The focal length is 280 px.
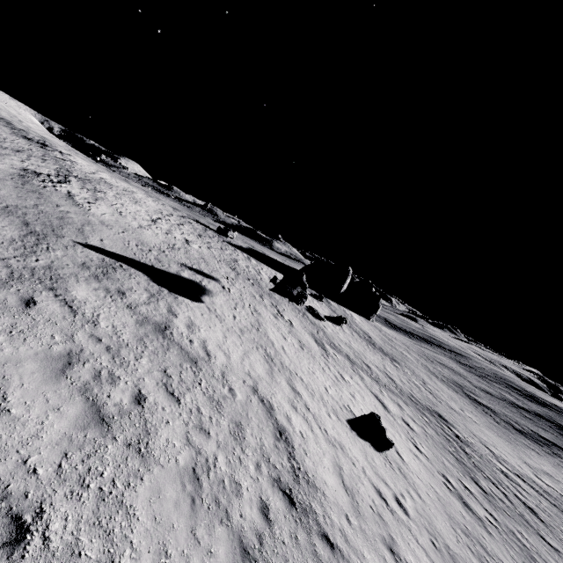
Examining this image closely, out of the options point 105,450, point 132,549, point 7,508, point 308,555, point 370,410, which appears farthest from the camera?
point 370,410

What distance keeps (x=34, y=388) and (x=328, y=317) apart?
32352 millimetres

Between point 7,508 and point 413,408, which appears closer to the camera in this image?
point 7,508

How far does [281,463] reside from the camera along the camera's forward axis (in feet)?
28.4

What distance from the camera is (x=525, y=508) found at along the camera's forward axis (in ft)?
57.9

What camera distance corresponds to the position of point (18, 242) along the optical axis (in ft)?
33.3

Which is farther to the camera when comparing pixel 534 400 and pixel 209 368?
pixel 534 400

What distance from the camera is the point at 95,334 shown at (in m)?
8.36

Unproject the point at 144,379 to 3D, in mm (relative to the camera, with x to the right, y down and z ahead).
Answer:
(-3922, 2812, 8070)

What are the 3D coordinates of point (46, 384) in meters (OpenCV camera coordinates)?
(-5.15, 2.26, 6.16)

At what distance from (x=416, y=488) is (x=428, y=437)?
8281mm

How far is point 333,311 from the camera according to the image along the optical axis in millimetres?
42219

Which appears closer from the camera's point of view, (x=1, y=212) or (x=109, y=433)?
(x=109, y=433)

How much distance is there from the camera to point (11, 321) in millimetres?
6965

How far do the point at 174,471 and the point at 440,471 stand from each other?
15.8 meters

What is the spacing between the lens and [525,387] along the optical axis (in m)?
70.6

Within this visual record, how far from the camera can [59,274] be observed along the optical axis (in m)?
9.85

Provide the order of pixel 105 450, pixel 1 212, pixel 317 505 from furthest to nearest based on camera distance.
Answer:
pixel 1 212, pixel 317 505, pixel 105 450

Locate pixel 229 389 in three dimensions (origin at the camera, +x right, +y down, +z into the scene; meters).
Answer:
(-1.89, 3.89, 10.17)

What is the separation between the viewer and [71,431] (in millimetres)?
5688

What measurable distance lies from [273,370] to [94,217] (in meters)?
13.6

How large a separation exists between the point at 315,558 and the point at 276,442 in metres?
3.10

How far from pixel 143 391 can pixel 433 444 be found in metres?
19.4
